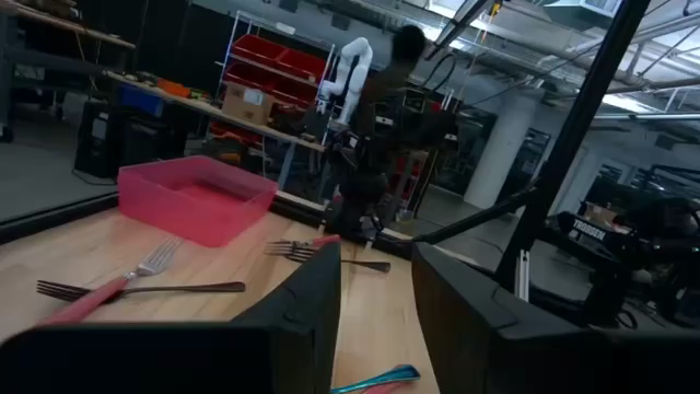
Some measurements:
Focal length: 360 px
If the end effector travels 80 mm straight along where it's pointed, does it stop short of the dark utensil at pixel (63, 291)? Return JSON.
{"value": true}
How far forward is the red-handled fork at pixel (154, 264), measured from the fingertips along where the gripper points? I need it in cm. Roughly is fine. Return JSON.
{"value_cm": 29}
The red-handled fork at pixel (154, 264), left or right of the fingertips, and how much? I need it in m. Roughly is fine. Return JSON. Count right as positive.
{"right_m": -0.26}
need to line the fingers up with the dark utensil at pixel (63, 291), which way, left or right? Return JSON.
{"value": "left"}
